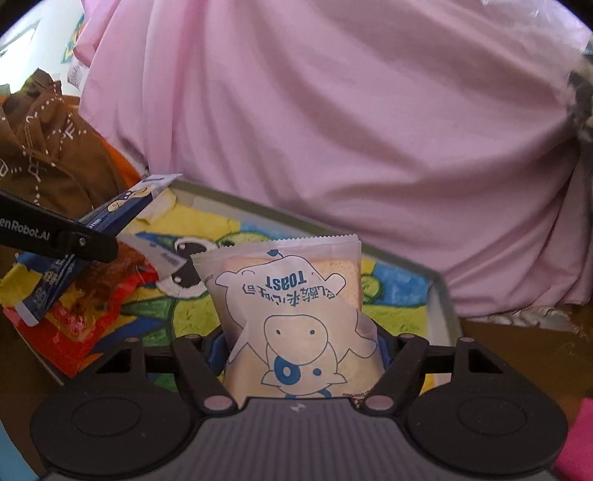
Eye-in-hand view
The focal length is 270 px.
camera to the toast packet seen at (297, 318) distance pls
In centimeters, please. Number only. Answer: 11.0
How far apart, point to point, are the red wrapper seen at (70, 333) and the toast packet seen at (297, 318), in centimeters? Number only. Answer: 14.2
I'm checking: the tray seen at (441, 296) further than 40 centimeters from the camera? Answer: No.
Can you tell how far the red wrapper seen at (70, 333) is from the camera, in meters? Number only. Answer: 0.121
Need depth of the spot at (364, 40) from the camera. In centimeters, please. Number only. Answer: 25.1
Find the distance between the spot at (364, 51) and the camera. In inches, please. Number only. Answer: 10.1
